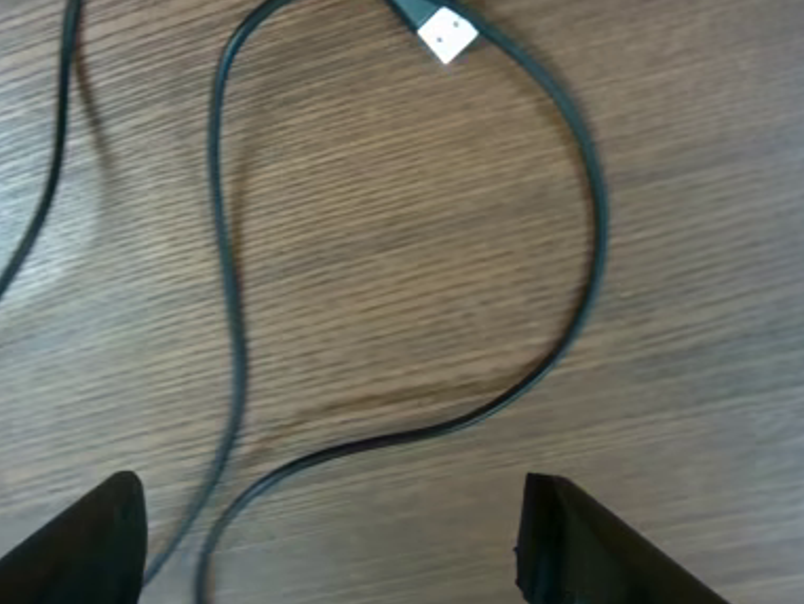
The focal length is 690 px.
[request] Compute the left/right, up/down and forward/back components of the move to the USB plug, in the hand frame.
[reply] Right: 2.8cm, then up: 4.9cm, then forward: 12.9cm.
